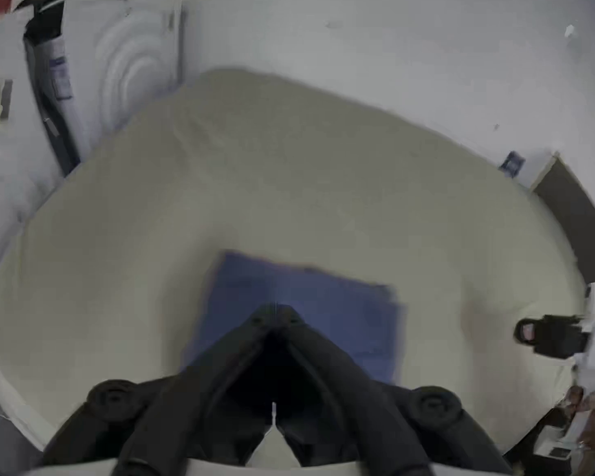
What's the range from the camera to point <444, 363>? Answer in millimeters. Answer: 296
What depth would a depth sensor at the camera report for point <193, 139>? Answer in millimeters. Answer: 435
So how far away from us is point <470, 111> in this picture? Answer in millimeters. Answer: 799
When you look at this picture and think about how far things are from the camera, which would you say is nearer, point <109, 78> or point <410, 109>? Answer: point <109, 78>
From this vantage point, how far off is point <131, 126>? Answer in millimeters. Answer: 409
